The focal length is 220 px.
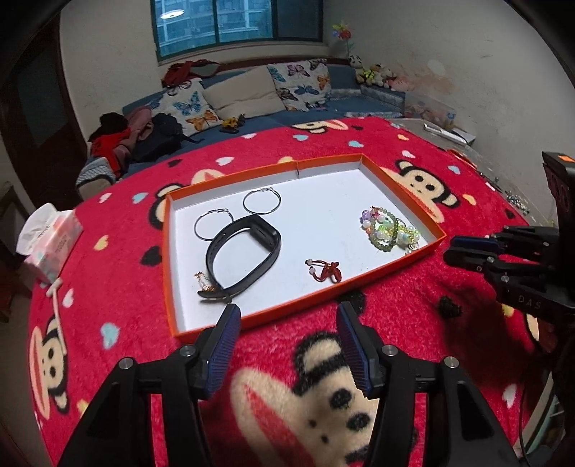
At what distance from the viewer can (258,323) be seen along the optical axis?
17.6 cm

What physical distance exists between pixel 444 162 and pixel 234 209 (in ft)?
1.47

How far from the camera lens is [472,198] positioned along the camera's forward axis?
29.7 cm

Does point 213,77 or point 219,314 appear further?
point 213,77

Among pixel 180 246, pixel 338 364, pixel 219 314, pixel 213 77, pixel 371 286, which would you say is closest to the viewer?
pixel 338 364

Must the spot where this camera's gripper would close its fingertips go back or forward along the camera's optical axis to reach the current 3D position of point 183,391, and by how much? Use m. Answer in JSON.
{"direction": "back", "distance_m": 0.075}

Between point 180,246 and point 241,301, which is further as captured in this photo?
point 180,246

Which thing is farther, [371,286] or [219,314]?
[371,286]

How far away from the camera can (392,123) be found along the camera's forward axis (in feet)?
1.62

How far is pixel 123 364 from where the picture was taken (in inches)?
2.39

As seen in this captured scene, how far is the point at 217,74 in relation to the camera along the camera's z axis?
134.5 cm

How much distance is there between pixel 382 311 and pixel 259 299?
115mm

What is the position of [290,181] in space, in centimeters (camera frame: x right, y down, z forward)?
(0.3, -9.7, 30.5)

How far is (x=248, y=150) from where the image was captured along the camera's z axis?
14.82 inches

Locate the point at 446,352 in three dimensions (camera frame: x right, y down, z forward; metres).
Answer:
(0.150, 0.098, 0.153)

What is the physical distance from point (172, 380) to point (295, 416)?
0.12 m

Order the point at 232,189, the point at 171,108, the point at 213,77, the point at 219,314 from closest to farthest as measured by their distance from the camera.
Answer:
the point at 219,314 → the point at 232,189 → the point at 171,108 → the point at 213,77

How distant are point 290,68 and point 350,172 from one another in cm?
175.8

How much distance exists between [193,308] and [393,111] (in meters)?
2.17

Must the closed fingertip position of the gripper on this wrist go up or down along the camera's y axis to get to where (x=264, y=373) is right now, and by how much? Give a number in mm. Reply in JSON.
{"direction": "down", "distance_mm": 64}

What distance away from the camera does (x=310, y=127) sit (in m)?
0.45

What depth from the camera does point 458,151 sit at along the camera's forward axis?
17.91 inches

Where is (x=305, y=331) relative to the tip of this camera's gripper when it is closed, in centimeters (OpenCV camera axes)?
(1.5, 3.5, 4.8)

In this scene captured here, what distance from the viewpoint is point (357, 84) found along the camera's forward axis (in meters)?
1.80

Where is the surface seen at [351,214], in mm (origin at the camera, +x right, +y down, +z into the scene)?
(79, -43, 267)

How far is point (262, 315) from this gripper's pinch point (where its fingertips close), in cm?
4.0
